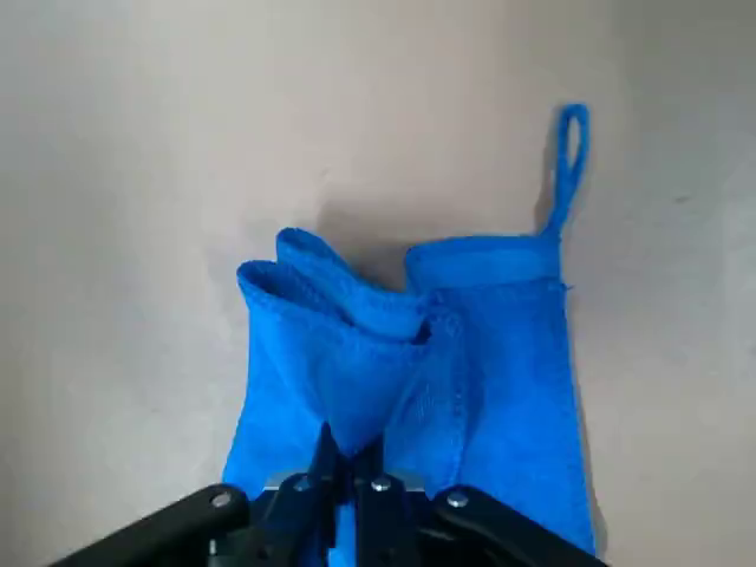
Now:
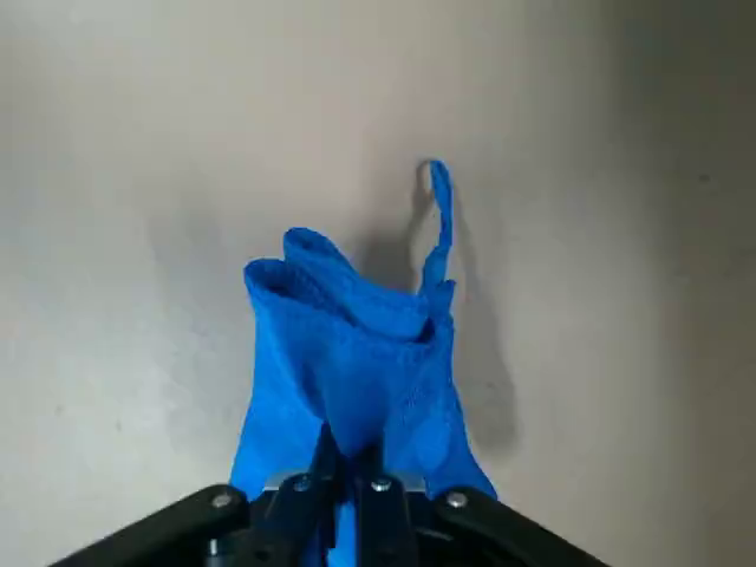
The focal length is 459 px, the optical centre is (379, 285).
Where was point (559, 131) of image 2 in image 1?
out of view
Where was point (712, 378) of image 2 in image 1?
out of view
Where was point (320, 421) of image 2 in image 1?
moved
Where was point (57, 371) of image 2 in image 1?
[336, 111]
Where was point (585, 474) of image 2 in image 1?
out of view
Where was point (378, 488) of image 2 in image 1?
on the gripper
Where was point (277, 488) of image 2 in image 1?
on the gripper
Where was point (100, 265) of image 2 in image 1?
out of view
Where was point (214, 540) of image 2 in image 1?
on the gripper
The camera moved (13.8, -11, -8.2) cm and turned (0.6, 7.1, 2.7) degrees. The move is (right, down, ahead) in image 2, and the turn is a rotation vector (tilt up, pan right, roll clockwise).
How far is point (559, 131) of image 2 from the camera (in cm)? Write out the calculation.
Same point in image 1: out of view, so can't triangulate
Depth ≈ 23.2 cm
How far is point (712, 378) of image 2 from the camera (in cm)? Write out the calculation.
Same point in image 1: out of view, so can't triangulate
Depth ≈ 25.5 cm
